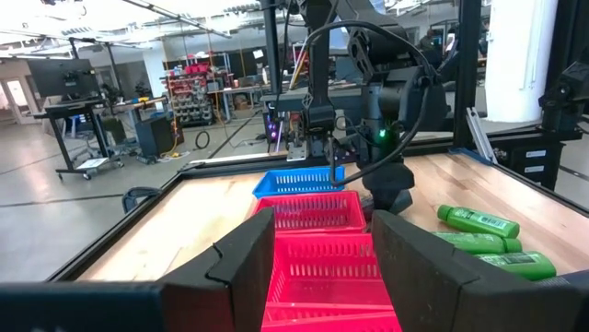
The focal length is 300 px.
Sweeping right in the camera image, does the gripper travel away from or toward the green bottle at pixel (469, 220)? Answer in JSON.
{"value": "toward"}
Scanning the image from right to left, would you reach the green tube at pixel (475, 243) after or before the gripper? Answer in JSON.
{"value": "before"}
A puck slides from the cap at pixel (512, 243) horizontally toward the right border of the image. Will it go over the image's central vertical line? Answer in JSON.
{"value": "no"}
